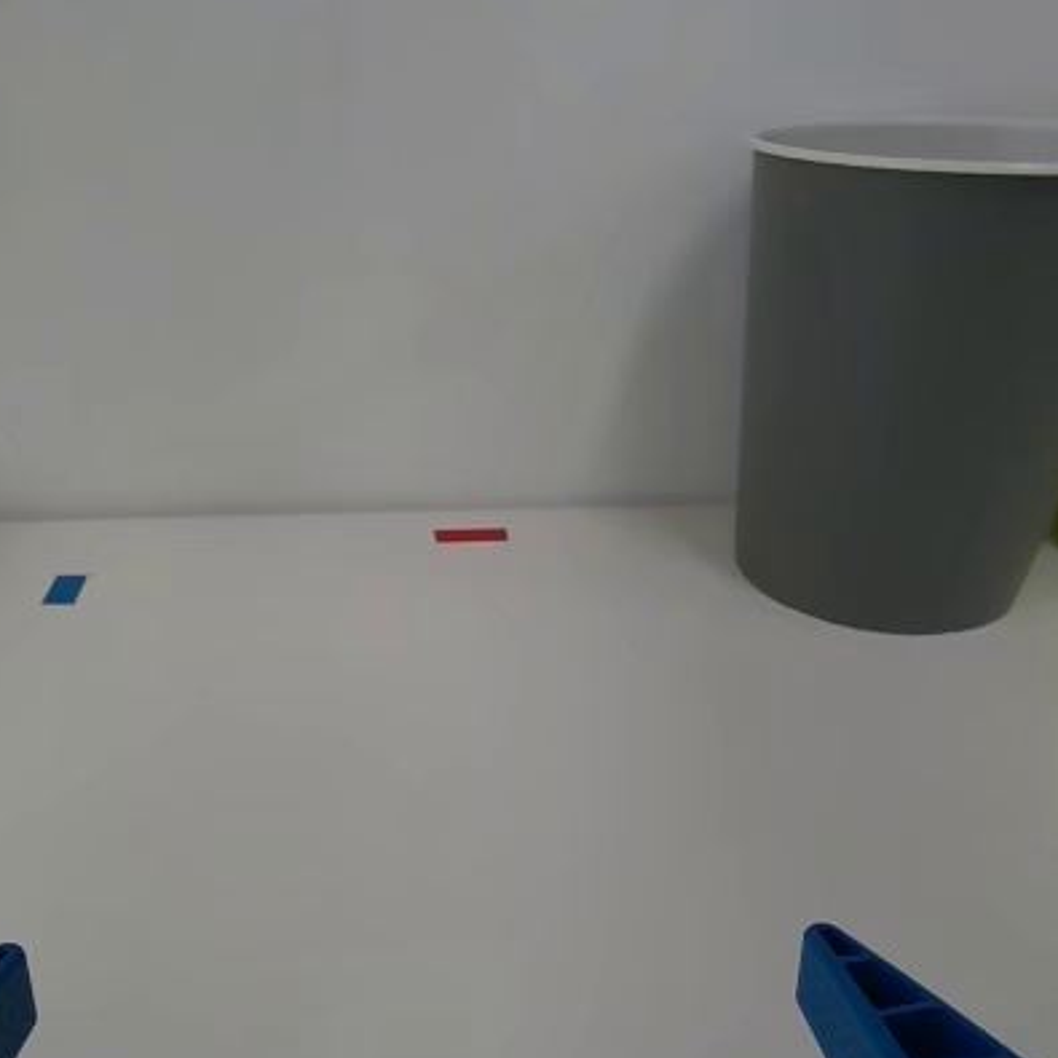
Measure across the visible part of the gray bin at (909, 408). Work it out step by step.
Real span ≈ 28.7 cm
Opposite edges: (900, 631), (913, 125)
Apparent span = √((913 - 900)² + (631 - 125)²) = 506 px
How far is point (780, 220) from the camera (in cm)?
49.6
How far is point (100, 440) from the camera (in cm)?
67.5
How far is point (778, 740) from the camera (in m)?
0.47
